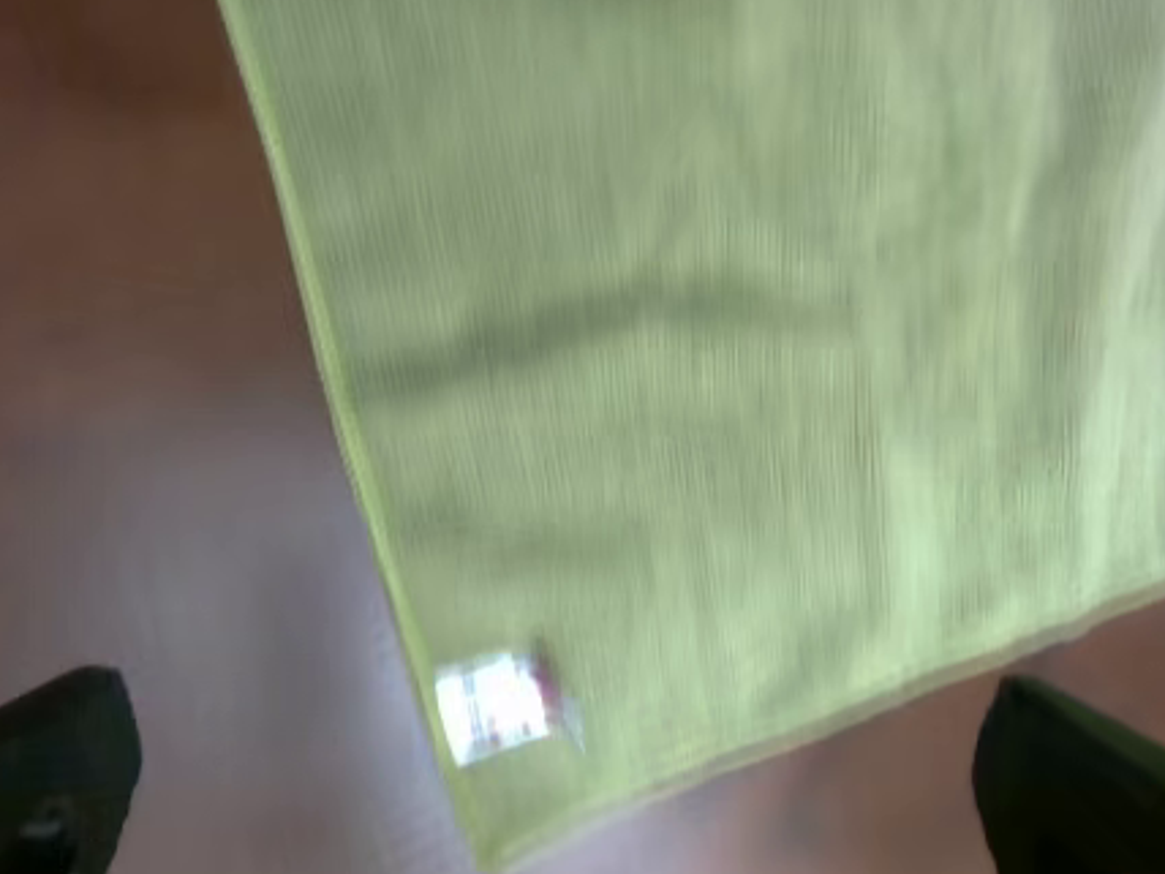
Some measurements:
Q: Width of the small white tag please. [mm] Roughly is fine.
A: The small white tag: about 31 millimetres.
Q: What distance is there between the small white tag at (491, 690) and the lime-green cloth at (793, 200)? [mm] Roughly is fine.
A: Estimated: 155 millimetres.
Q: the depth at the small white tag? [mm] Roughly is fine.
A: I'd say 245 millimetres.
